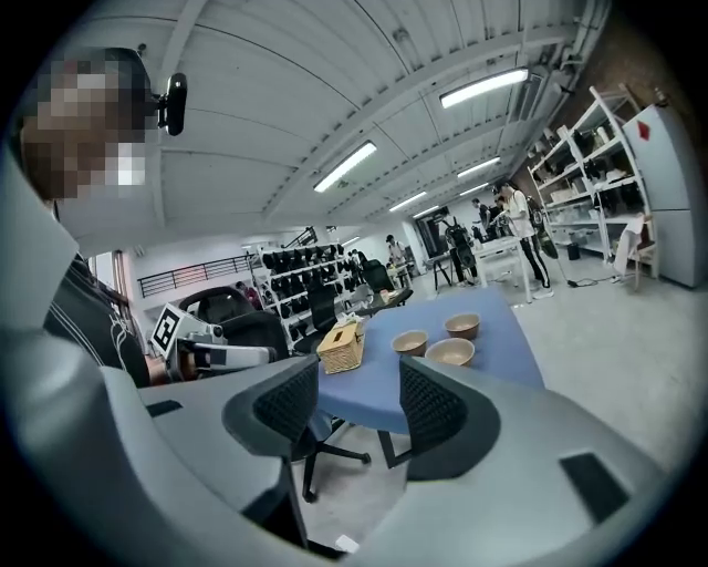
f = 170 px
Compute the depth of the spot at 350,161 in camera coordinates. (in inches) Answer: Maybe 82.9 in.
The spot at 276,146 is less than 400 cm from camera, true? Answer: Yes.
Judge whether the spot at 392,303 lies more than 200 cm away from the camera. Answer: No.
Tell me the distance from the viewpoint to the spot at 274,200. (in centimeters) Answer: It's about 289.3 cm away.
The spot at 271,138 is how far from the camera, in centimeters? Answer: About 158.6 cm from the camera.
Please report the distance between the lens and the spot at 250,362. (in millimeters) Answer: Roughly 173 mm from the viewpoint.
